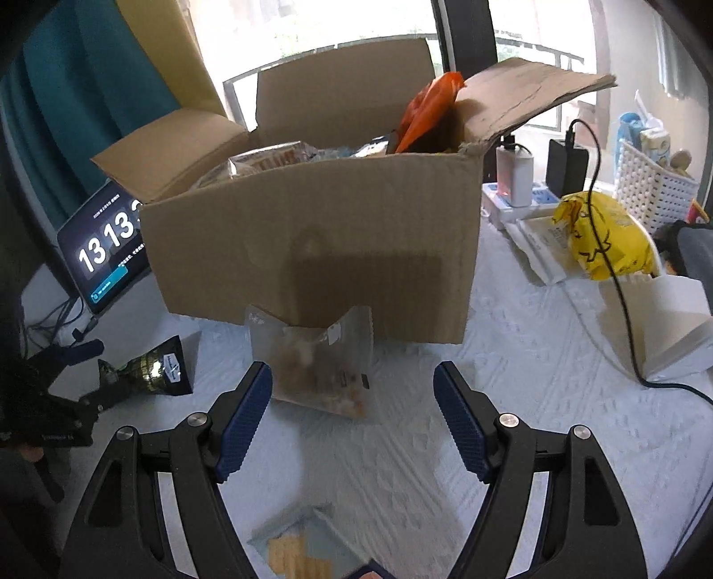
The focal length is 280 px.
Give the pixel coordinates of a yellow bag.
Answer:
(602, 236)

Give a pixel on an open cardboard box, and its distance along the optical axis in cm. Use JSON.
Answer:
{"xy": [312, 249], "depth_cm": 15.7}

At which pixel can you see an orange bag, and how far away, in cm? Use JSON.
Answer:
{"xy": [428, 107], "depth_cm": 17.7}

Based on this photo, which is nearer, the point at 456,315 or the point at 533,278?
the point at 456,315

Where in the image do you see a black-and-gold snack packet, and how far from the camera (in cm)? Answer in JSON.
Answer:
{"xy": [154, 367], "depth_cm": 19.0}

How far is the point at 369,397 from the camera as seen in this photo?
170mm

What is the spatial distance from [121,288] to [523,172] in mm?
557

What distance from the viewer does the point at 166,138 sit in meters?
0.23

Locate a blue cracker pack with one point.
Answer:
(308, 548)

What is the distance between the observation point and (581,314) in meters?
0.17

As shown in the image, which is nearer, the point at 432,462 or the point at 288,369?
the point at 432,462

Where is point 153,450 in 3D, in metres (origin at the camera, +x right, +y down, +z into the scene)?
(-0.062, 0.049, 0.058)

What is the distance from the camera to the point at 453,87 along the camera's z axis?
162 millimetres

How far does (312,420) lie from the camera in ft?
0.55

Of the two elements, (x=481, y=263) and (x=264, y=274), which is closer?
(x=264, y=274)

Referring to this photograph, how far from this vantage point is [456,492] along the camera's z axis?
0.12m

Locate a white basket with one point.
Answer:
(655,187)

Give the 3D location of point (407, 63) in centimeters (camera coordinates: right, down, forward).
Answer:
(7.1, -29.7, 26.2)

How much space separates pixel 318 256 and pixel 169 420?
19.0 centimetres

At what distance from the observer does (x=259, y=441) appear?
160 millimetres

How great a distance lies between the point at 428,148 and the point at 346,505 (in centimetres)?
27.0

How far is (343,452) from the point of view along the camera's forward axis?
14.8 centimetres

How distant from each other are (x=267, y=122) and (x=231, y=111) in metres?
1.69
